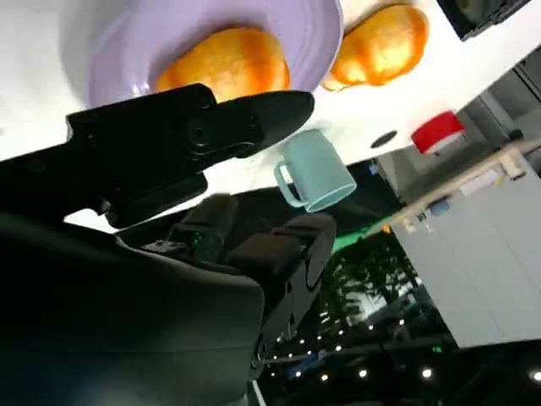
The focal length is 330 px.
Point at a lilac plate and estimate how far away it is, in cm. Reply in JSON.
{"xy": [136, 51], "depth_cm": 21.4}
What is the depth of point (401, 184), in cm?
217.7
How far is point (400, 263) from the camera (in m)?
3.99
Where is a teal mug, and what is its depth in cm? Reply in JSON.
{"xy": [314, 173], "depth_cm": 43.3}
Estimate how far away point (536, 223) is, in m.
1.85
